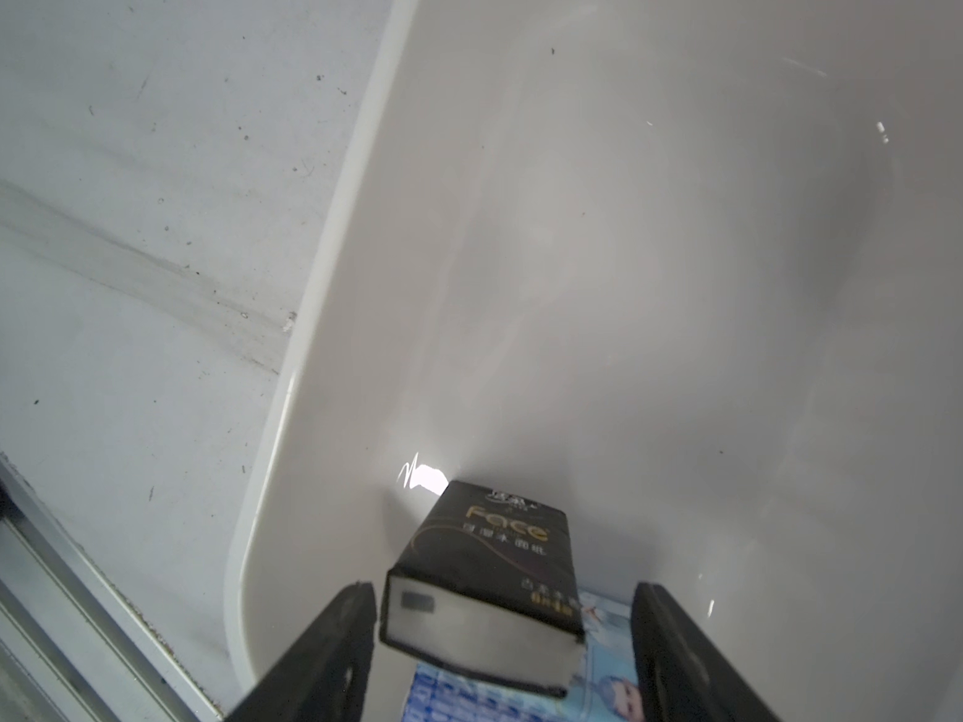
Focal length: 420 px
In a Cartesian frame with y pointing up over the image, would subtracting the y of the light blue packet at (504, 706) from the y of the black packet at (490, 558) give a negative or positive number?
Positive.

Which of the black packet at (490, 558) or the light blue packet at (504, 706) would a wiper moving upward from the image's bottom border reach sooner?
The light blue packet.

